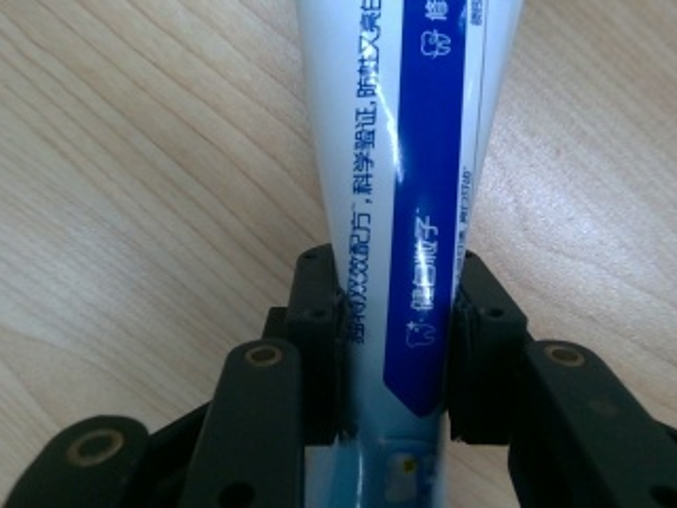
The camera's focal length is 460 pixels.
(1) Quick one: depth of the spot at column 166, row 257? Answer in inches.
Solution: 5.2 in
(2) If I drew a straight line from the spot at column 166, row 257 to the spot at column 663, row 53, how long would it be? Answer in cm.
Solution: 14.4 cm
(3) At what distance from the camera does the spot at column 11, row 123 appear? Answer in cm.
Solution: 13.3 cm
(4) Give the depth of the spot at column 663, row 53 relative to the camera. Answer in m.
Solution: 0.117 m
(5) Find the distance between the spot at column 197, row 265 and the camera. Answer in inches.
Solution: 5.2 in
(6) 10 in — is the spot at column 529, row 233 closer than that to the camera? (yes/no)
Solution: Yes
